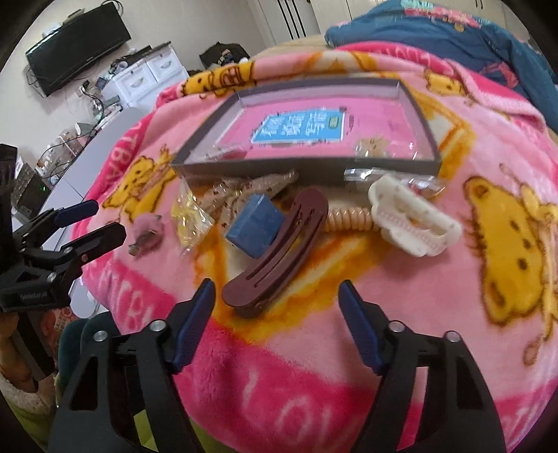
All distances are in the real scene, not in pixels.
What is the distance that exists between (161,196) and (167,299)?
16.8 centimetres

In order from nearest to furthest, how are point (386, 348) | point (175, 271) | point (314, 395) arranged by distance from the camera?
point (386, 348) < point (314, 395) < point (175, 271)

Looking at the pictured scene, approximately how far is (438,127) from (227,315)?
337 mm

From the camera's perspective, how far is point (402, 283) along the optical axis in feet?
0.42

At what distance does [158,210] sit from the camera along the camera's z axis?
26.2cm

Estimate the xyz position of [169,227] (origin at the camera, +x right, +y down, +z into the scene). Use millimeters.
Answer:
(-128, -2, 232)

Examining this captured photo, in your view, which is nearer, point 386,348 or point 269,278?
point 386,348

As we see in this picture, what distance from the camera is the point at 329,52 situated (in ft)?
1.09

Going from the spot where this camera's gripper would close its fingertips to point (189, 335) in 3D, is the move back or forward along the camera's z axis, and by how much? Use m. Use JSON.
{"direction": "back", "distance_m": 0.053}

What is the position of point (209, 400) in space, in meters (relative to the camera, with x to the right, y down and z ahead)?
(-0.053, 0.135, 0.121)

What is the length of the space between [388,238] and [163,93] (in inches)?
25.16

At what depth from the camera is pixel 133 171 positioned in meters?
0.37

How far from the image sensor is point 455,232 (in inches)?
4.39

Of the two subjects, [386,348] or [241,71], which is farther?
[241,71]

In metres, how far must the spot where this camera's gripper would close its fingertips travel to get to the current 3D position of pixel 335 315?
0.04

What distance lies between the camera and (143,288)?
7.46 inches

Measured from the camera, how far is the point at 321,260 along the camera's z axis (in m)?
0.16

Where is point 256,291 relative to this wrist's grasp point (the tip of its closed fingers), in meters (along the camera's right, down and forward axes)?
(-0.015, 0.006, 0.012)

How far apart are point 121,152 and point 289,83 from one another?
1.294ft

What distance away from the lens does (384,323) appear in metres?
0.08

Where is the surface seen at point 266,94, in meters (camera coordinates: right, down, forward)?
(-0.021, -0.251, 0.344)

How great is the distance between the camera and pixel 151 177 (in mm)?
322

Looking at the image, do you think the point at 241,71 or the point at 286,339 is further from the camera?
the point at 241,71

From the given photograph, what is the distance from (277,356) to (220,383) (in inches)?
1.99

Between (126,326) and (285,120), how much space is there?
1.122ft

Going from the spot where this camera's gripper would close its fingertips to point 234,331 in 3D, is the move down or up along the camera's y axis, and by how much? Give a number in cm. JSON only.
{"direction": "down", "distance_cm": 4.0}

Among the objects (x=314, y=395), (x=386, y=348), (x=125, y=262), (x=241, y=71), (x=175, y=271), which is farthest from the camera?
(x=241, y=71)
